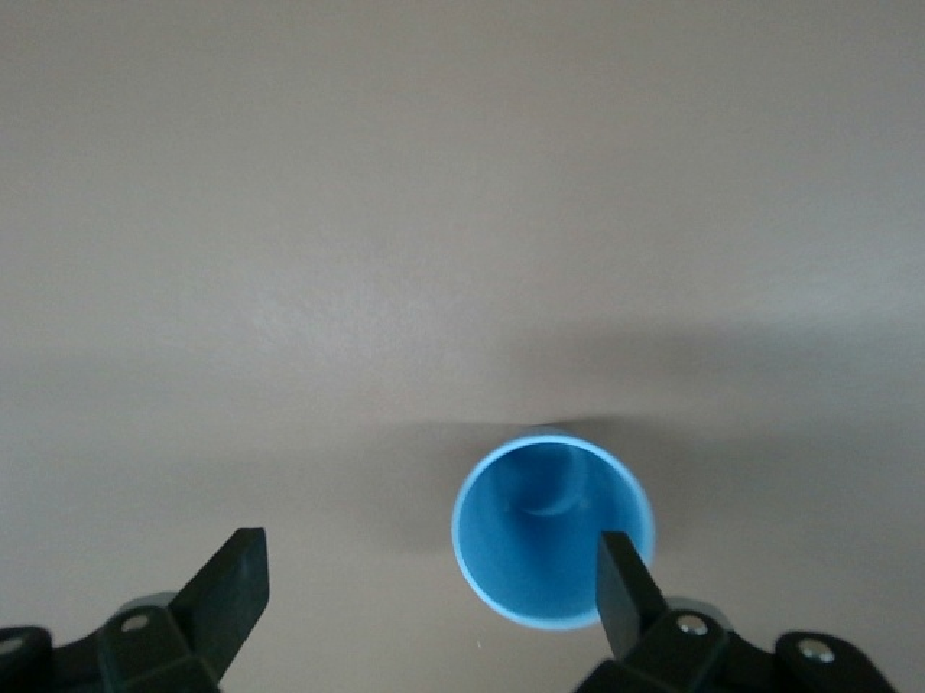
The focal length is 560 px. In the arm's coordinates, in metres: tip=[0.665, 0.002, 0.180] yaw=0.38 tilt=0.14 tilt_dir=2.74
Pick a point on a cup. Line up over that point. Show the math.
Cup: at (552, 532)
Spot straight below the gripper: (461, 498)
Gap right in the picture: about 0.042 m
Gap up in the picture: about -0.037 m
Picture right, in the arm's axes = (cos(yaw), sin(yaw)) = (cos(0.38), sin(0.38)) = (0.929, 0.371)
Picture up, in the arm's axes = (-sin(yaw), cos(yaw)) = (-0.371, 0.929)
Move = gap right * picture right + gap up * picture up = 0.042 * (0.929, 0.371) + (-0.037) * (-0.371, 0.929) = (0.053, -0.019) m
New position = tip + move = (0.665, 0.002) + (0.053, -0.019) = (0.718, -0.017) m
Distance to move = sqrt(0.053^2 + (-0.019)^2) = 0.056 m
Lined up already (within 0.02 m)? 0.056 >= 0.02, so no
